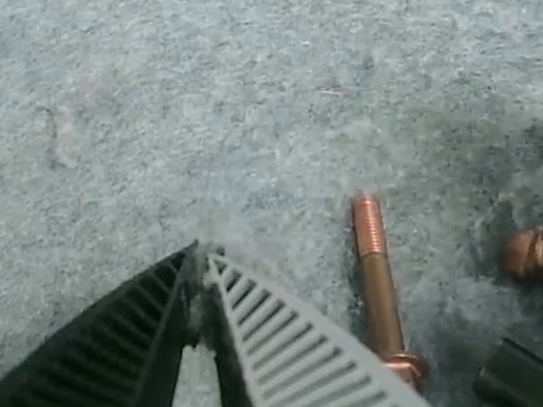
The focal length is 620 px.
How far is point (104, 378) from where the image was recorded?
0.091 metres

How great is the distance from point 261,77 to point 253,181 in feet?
0.202

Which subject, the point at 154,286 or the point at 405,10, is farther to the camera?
the point at 405,10

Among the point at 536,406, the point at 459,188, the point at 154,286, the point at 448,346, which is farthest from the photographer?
the point at 459,188

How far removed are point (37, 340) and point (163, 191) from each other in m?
0.073

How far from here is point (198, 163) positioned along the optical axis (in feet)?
0.846

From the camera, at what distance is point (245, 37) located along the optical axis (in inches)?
11.99

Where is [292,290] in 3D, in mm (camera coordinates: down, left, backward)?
(30, -7, -216)

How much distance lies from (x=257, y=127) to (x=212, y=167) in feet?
0.090

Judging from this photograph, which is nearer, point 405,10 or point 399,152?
point 399,152

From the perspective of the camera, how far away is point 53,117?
292 millimetres

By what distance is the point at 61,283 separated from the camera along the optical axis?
0.233m

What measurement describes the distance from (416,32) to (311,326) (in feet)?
0.703

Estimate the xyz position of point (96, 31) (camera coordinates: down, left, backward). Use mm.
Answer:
(-94, 96, -331)

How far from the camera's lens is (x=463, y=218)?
0.221 m

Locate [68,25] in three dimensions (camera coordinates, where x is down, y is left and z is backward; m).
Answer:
(-0.100, 0.114, -0.339)

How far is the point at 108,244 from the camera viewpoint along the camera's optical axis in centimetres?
24.1

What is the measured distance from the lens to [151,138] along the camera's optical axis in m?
0.272

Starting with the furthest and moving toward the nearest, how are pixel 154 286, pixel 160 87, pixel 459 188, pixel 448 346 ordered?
pixel 160 87 → pixel 459 188 → pixel 448 346 → pixel 154 286

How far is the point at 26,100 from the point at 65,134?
0.040 metres

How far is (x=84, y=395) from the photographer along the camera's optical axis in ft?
0.286

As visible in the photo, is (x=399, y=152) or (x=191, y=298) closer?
(x=191, y=298)
